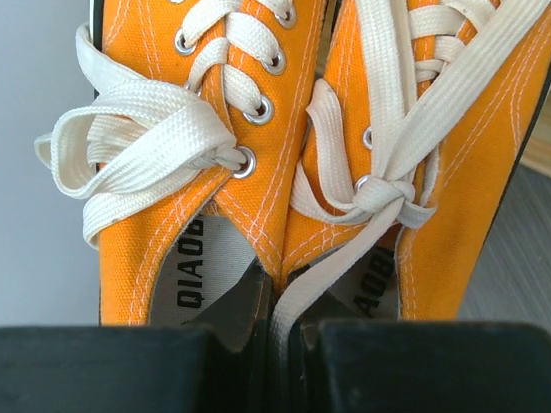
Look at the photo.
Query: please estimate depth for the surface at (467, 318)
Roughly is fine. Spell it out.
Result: Thirty-two centimetres.
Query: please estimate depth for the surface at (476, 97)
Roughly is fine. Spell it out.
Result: Eleven centimetres.
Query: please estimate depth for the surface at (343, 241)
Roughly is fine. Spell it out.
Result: Eleven centimetres.
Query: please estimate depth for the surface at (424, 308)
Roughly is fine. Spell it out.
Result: Twelve centimetres.
